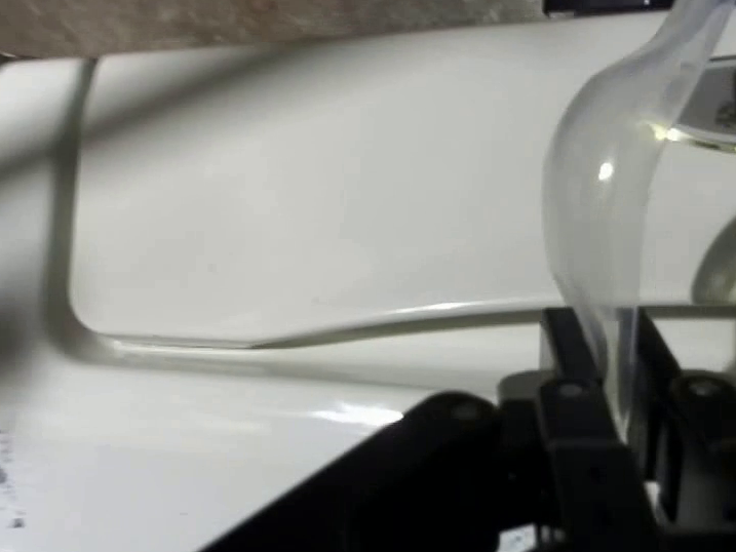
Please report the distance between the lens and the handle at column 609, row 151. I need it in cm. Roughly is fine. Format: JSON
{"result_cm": 17}
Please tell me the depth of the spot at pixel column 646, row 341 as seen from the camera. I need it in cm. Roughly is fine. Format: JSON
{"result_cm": 14}
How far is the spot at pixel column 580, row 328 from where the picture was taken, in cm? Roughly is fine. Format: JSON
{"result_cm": 15}
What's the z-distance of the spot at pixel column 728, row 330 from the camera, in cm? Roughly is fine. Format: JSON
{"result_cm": 23}
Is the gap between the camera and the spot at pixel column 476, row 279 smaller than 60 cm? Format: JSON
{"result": true}
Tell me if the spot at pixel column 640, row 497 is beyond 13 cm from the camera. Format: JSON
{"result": false}
